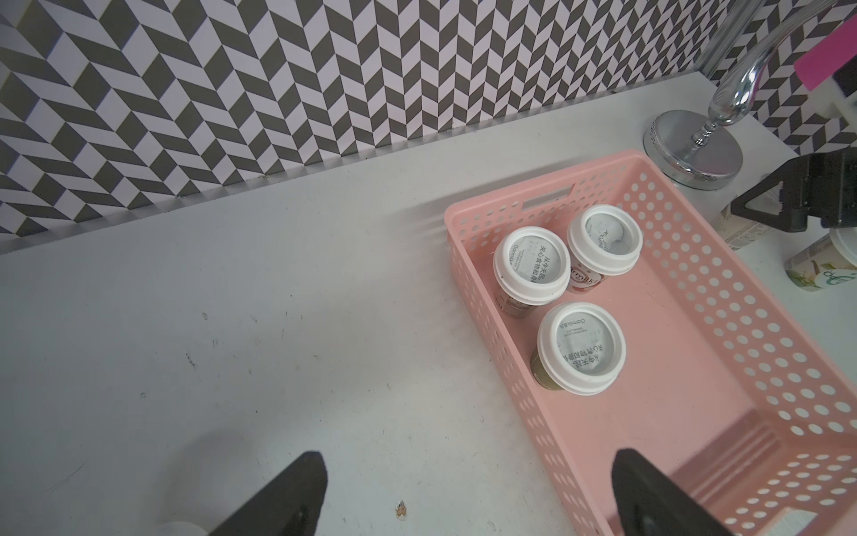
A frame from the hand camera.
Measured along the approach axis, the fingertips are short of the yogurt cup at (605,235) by 0.24 m.
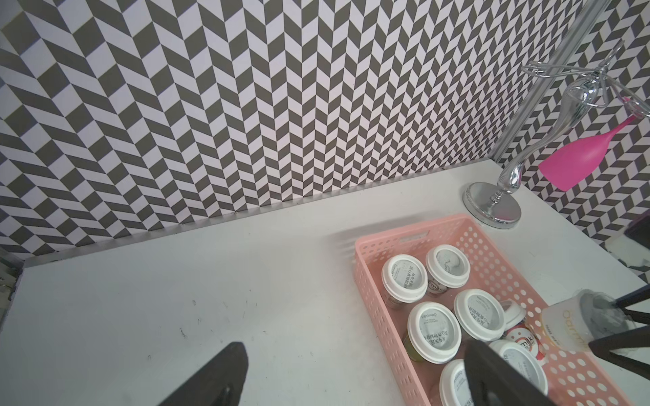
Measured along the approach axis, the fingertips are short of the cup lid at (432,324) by 0.16 m.
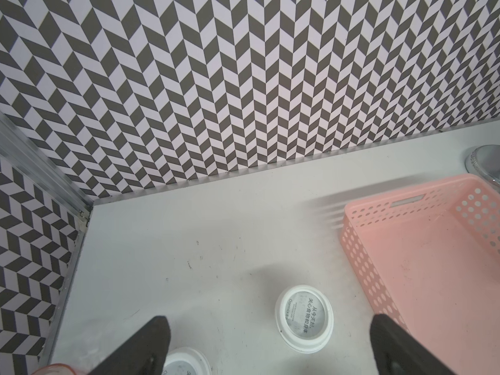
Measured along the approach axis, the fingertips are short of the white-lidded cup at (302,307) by 0.12 m.
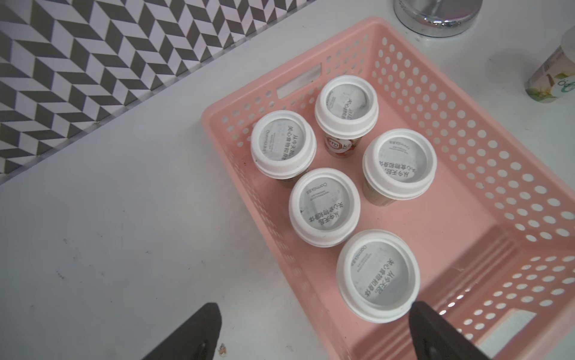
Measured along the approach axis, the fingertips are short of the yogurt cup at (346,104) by 0.19 m.
